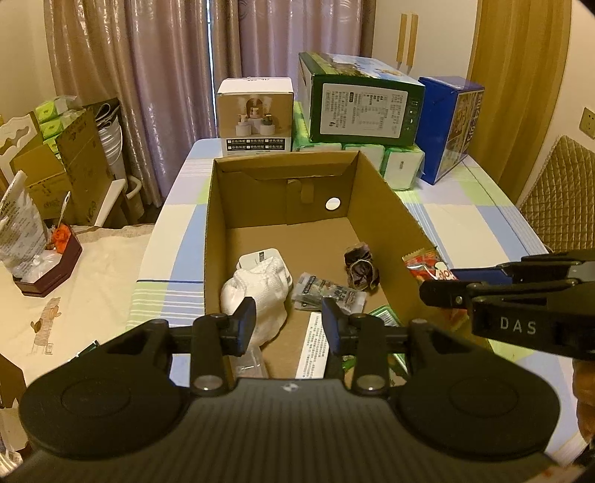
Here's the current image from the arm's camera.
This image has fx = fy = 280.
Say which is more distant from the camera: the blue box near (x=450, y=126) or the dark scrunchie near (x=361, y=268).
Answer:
the blue box
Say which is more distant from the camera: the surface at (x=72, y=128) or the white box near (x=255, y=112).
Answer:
the surface at (x=72, y=128)
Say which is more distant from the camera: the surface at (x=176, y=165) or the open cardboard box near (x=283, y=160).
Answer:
the surface at (x=176, y=165)
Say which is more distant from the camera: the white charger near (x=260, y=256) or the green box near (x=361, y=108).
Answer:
the green box
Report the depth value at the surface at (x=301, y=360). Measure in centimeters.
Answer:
25.4 cm
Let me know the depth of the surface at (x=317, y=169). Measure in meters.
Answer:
0.388 m
